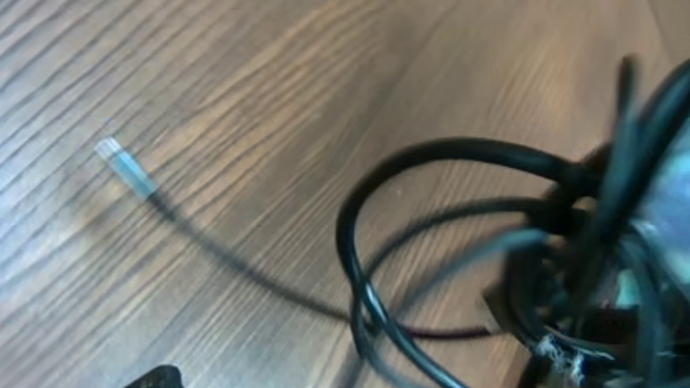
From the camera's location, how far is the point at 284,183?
1.141 ft

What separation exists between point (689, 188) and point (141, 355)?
104.3 centimetres

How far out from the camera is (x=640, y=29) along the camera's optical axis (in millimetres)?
767

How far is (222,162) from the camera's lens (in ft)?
1.056

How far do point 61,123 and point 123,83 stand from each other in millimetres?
38

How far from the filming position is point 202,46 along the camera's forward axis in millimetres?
322

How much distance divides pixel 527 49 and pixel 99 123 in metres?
0.430

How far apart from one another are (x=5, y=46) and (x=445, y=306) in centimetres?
33.4

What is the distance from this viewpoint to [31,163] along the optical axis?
0.852ft

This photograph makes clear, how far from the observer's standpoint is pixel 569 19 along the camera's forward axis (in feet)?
2.046

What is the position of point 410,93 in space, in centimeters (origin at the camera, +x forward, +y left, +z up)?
(43.3, -5.3, 8.0)

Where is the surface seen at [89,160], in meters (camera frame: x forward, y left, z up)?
(0.276, 0.125, 0.016)

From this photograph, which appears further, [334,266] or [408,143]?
[408,143]

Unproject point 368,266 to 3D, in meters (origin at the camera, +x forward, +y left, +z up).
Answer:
(0.386, -0.017, -0.051)

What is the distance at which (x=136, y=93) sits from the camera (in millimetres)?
295

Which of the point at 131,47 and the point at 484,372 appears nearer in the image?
the point at 131,47

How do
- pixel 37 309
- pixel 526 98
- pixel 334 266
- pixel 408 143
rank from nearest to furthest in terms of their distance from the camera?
pixel 37 309
pixel 334 266
pixel 408 143
pixel 526 98

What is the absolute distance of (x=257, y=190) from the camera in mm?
335

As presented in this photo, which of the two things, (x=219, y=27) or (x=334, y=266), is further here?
(x=334, y=266)

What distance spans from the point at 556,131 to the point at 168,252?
44.1 centimetres

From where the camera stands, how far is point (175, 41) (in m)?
0.311

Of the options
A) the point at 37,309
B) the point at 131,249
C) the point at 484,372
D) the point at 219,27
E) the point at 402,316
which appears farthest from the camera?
the point at 484,372

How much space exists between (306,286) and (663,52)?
2.490 feet
